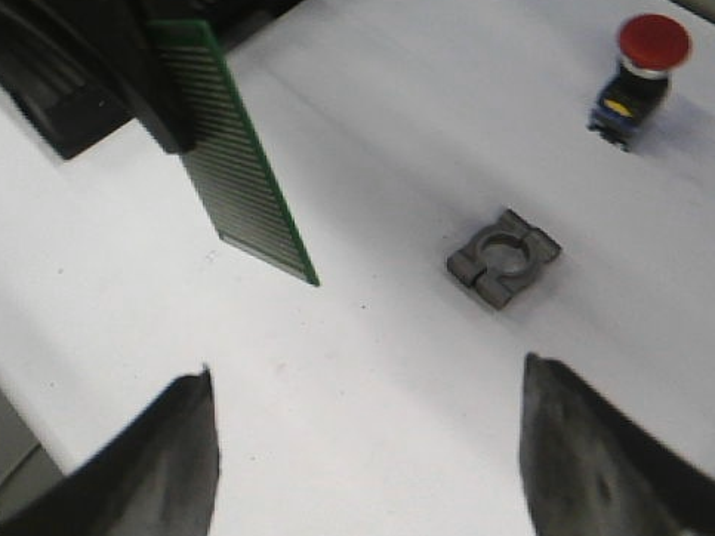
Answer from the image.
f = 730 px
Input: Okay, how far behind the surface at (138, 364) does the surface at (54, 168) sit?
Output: 2.5 inches
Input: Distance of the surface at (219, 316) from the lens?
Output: 15.9 inches
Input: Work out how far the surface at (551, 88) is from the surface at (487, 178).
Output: 3.3 inches
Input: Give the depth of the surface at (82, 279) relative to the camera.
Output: 16.5 inches
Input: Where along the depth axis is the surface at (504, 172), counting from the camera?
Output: 17.4 inches
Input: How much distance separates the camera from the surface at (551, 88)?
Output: 18.5 inches
